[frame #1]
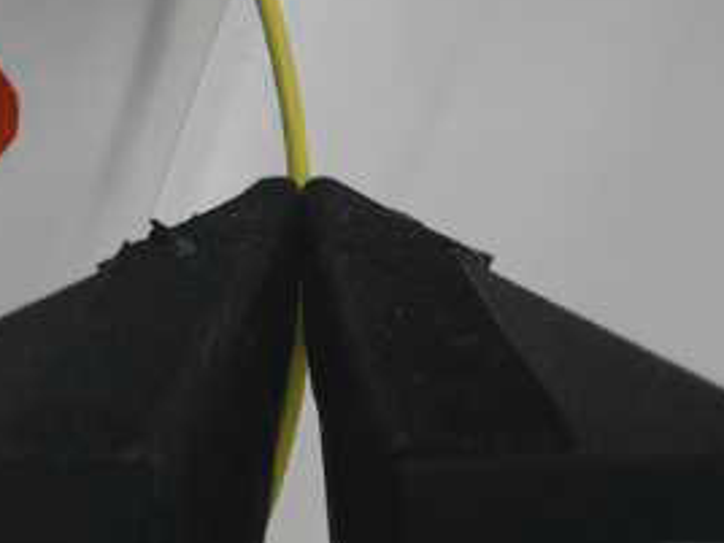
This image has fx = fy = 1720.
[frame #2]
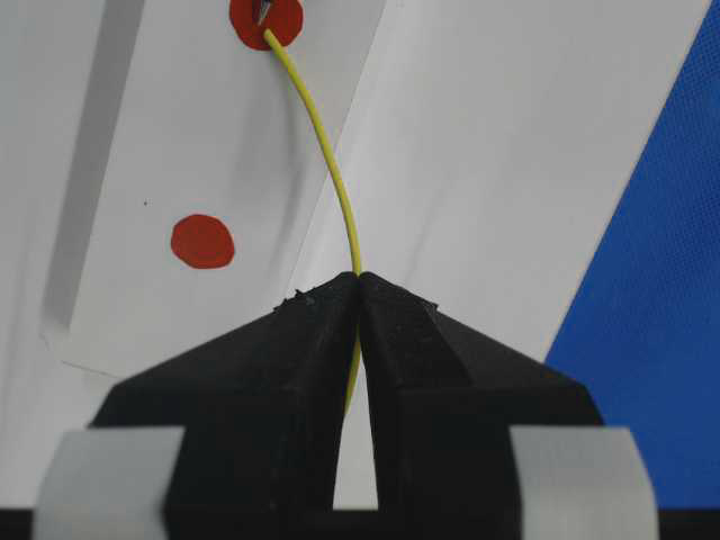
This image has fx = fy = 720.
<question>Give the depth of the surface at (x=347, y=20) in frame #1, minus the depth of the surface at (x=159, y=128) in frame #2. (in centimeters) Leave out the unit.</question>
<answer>3.3</answer>
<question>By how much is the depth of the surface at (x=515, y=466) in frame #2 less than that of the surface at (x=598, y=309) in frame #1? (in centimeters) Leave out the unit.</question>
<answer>16.5</answer>
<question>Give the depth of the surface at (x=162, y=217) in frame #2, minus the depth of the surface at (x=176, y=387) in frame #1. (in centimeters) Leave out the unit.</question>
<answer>10.0</answer>
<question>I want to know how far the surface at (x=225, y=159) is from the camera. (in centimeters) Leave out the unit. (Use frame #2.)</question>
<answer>18.4</answer>
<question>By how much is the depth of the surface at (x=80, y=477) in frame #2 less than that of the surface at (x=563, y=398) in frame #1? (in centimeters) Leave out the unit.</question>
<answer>3.0</answer>
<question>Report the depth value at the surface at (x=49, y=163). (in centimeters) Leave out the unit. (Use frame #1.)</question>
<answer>18.7</answer>
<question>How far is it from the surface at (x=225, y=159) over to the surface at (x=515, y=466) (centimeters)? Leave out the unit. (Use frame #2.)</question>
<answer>13.5</answer>
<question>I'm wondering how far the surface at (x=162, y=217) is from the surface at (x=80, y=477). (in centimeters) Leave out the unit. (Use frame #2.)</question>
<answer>13.2</answer>
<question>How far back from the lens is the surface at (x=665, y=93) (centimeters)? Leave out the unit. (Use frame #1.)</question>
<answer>22.1</answer>
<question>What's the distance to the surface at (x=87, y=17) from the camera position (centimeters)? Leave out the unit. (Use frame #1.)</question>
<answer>18.0</answer>
